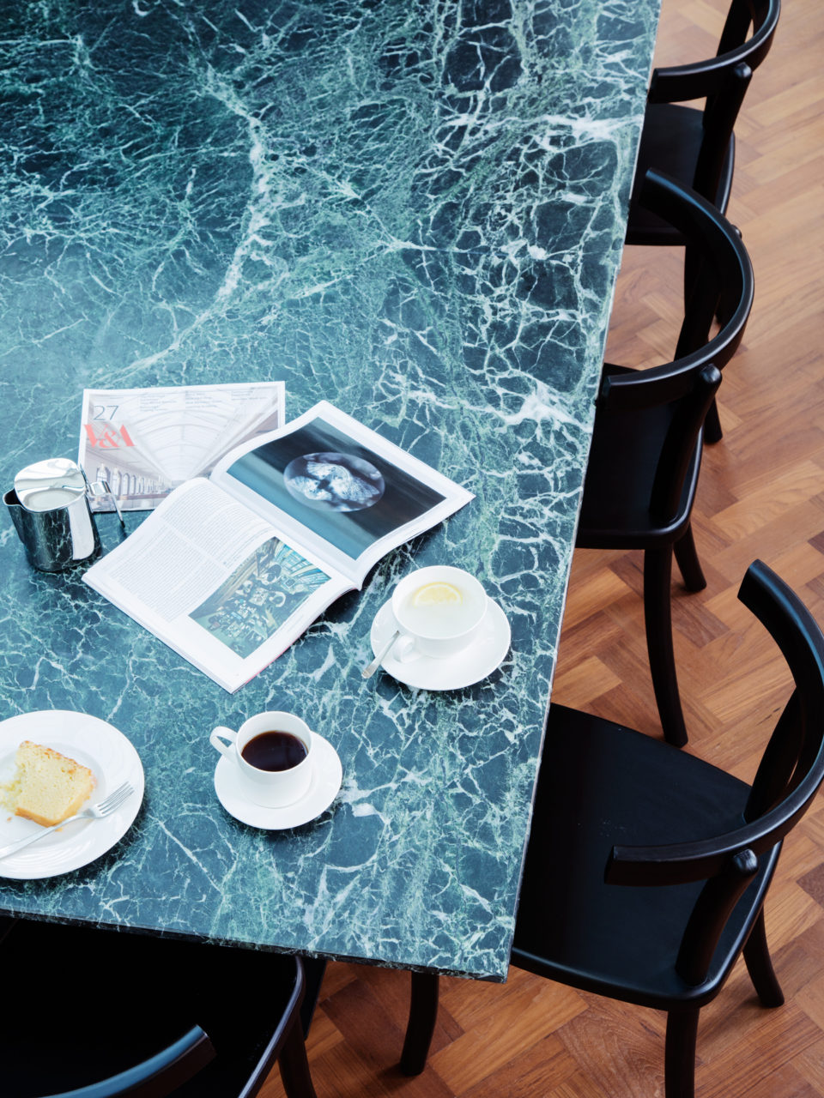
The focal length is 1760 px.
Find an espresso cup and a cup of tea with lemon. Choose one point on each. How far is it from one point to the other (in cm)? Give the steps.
Espresso cup: pixel (269, 757), depth: about 186.5 cm
Cup of tea with lemon: pixel (438, 612), depth: about 200.5 cm
Difference across the image: about 23.3 cm
Depth difference = 200.5 - 186.5 = 14.0 cm
Total distance = sqrt(difference across the image^2 + depth difference^2) = sqrt(23.3^2 + 14.0^2) = 27.2 cm
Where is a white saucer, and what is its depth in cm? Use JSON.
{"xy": [448, 665], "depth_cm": 198.7}
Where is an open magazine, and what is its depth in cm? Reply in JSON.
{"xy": [271, 539], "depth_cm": 211.8}
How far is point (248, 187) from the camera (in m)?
2.568
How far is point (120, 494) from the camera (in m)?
2.172
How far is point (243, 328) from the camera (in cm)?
236.8
